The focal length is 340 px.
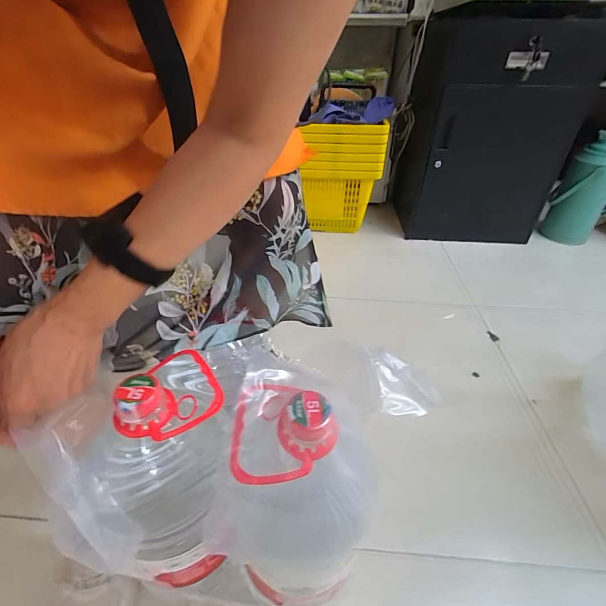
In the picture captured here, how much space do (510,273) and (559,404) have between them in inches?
26.80

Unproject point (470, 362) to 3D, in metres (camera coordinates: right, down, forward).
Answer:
(0.397, 0.138, 0.815)

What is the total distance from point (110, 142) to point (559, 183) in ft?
4.730

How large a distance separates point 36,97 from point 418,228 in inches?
45.01

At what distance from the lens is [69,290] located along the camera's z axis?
0.276 metres

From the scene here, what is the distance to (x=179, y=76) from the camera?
30.4cm

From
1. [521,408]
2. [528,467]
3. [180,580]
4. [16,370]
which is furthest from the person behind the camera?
[521,408]

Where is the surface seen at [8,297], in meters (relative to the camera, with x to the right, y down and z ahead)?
(-0.245, -0.006, 0.277)

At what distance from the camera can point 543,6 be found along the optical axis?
98.3cm

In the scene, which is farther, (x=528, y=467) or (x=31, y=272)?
(x=528, y=467)

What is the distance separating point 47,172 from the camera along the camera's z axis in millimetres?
283

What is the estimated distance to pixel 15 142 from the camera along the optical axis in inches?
10.28

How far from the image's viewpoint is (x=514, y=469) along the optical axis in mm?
621

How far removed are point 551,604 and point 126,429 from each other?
633 mm

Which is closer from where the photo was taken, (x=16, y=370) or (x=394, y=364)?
(x=16, y=370)

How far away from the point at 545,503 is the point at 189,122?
75.9cm

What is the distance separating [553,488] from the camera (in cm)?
59.1

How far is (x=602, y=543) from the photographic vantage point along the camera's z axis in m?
0.521

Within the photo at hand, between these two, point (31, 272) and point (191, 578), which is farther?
point (191, 578)

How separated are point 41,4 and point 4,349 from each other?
0.934ft

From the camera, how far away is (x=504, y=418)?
2.286 ft

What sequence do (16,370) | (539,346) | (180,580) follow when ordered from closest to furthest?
(16,370)
(180,580)
(539,346)

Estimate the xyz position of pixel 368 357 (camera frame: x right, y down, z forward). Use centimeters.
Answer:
(8.9, 7.2, 46.7)
